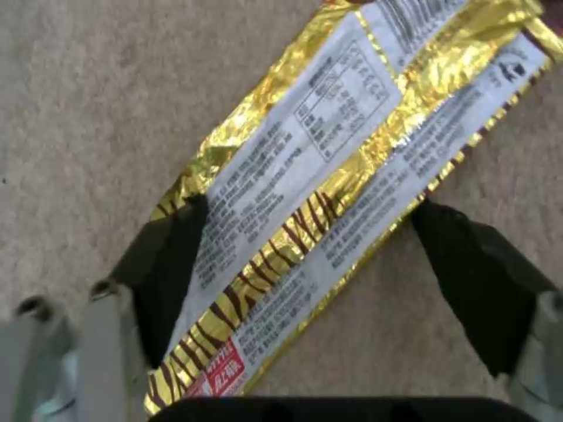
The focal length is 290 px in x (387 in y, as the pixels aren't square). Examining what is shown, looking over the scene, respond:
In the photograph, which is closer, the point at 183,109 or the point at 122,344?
the point at 122,344

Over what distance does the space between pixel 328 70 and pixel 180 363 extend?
104mm

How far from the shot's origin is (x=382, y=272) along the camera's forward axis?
0.365ft

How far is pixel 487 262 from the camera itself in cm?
8.5

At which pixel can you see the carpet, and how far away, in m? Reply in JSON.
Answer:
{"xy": [88, 117], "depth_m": 0.119}

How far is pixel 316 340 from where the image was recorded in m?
0.11

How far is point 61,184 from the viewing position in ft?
0.39

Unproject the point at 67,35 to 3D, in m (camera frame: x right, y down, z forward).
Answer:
(-0.091, -0.056, 0.121)

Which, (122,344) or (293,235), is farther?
(293,235)

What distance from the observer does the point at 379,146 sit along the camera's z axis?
4.35 inches

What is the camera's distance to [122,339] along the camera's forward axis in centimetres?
6.5

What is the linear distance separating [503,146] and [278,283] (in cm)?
9.4

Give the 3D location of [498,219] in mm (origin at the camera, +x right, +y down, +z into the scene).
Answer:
(82, 2, 107)

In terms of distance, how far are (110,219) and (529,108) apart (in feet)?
0.55

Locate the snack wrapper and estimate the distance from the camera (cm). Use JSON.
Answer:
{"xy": [328, 193], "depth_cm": 11.1}

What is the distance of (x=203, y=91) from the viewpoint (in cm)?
11.6

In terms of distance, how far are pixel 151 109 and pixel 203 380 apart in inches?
3.34

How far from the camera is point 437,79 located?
0.11m
